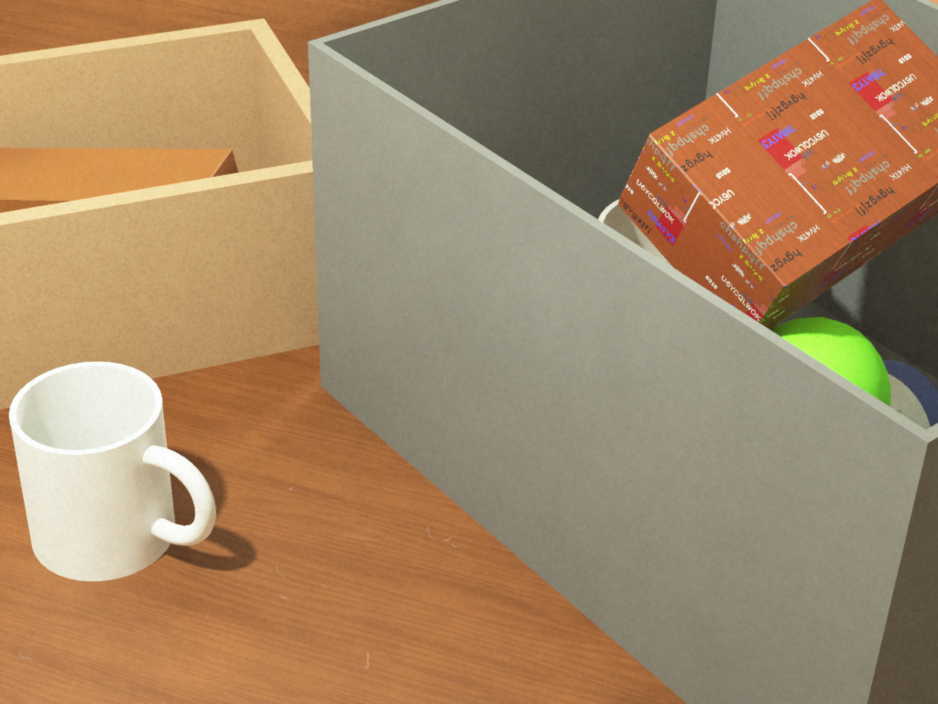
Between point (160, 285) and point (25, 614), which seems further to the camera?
point (160, 285)

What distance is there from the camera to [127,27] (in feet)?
4.501

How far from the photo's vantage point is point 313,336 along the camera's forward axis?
102.3cm

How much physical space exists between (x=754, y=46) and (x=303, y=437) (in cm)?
36.1

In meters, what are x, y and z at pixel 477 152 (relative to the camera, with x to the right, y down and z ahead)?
(0.004, -0.091, 0.777)

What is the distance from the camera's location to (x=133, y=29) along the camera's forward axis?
136.8 centimetres

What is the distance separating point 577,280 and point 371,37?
210 mm

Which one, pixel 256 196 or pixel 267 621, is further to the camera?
pixel 256 196

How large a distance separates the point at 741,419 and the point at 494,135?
334 millimetres

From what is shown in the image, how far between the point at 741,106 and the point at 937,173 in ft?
0.327

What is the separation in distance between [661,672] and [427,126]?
282mm

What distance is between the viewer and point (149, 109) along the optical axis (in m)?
1.108

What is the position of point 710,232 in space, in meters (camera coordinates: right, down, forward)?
(0.113, -0.056, 0.799)

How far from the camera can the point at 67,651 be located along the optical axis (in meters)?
0.821

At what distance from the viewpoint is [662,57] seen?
3.399 ft

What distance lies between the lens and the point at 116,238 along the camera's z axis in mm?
935

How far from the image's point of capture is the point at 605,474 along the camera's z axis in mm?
788

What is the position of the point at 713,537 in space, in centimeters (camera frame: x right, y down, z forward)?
(10.6, 8.0, 73.9)

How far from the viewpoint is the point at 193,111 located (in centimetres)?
112.0

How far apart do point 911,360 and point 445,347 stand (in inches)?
12.53
